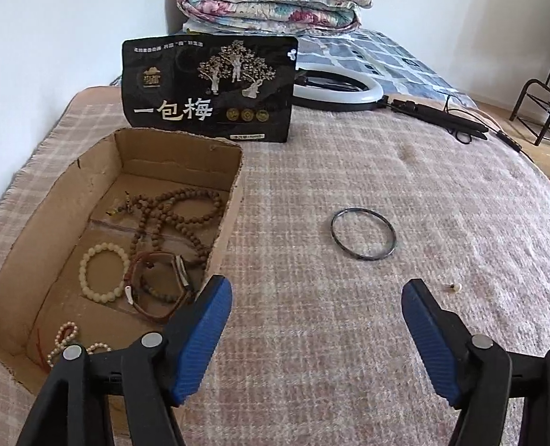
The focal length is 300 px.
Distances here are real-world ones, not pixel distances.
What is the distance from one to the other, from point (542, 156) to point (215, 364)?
193.9 centimetres

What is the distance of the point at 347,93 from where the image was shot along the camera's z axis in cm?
46.3

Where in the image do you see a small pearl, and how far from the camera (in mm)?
(455, 286), 244 mm

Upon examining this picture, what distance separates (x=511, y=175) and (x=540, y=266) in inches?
8.65

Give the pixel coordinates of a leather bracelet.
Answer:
(159, 286)

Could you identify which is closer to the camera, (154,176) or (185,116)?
(154,176)

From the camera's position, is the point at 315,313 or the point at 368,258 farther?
the point at 368,258

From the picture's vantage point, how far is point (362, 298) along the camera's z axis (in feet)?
0.785

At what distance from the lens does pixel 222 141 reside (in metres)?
0.274

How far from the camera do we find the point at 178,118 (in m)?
0.362

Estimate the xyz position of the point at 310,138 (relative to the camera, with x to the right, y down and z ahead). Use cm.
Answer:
(4.9, -12.0, 40.6)

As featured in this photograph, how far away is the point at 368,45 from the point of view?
3.276ft

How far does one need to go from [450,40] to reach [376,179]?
5.602ft

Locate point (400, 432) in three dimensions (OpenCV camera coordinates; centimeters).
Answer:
(8.4, 15.7, 16.2)

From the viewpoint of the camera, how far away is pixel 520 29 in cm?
113.5

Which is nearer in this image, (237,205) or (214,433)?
(214,433)

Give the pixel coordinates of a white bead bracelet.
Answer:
(104,271)

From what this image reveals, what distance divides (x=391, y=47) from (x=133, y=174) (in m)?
1.226

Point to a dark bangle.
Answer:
[363,254]

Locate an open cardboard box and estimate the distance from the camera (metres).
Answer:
(229, 209), 0.224 metres

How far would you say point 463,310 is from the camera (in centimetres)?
22.9

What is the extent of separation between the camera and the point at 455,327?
7.4 cm

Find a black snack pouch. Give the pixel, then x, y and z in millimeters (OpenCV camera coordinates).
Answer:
(210,90), at (-88, -168, 347)
